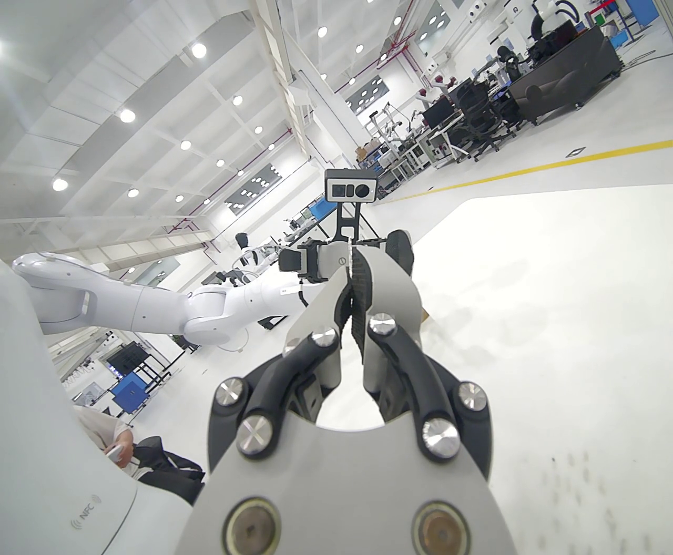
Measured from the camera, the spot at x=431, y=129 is 4.01 meters away.
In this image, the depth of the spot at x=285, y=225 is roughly 5.68 meters.
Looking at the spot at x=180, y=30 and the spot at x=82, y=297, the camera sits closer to the spot at x=82, y=297.
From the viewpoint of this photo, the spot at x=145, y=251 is 5.27 meters away.
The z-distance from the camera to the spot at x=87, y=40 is 1.97 meters.
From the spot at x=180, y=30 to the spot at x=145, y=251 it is 4.34 meters.
